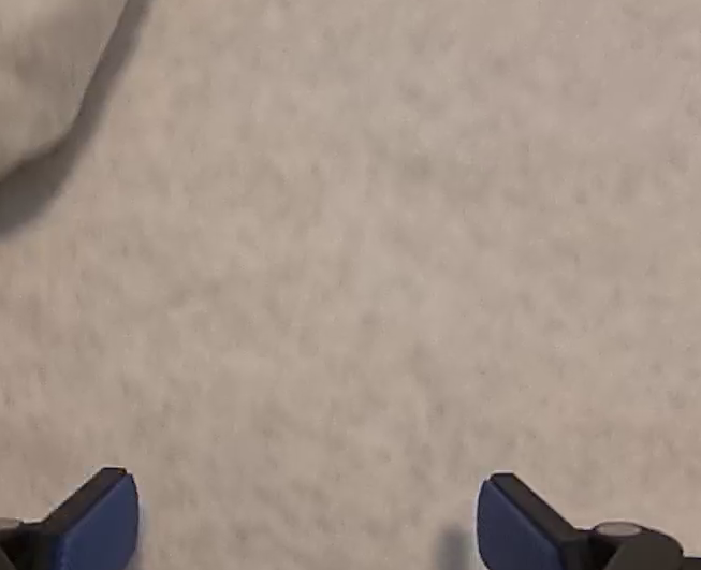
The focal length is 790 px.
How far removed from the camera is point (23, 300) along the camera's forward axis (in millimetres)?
195

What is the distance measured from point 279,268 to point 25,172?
0.076 meters

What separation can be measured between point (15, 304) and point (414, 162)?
119mm

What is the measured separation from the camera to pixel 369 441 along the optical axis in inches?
7.98

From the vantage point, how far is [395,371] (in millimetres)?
210

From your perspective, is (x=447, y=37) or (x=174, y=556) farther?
(x=447, y=37)

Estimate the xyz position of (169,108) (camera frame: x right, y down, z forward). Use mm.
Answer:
(-52, -51, 222)

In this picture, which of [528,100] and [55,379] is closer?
[55,379]

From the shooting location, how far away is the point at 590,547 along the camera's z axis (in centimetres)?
9.9

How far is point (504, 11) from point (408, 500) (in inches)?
6.42

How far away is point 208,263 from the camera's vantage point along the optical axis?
0.688ft

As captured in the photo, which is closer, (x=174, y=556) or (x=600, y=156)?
(x=174, y=556)

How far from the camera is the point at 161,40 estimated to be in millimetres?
230

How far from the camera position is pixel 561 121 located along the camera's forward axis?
247 mm

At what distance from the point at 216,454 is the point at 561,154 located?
0.138 m

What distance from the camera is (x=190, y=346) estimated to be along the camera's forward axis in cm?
20.3

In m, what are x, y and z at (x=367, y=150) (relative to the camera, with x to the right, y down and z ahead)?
(0.005, -0.039, 0.230)

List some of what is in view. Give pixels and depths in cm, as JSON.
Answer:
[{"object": "cream sweater", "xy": [432, 88], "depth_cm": 24.1}]
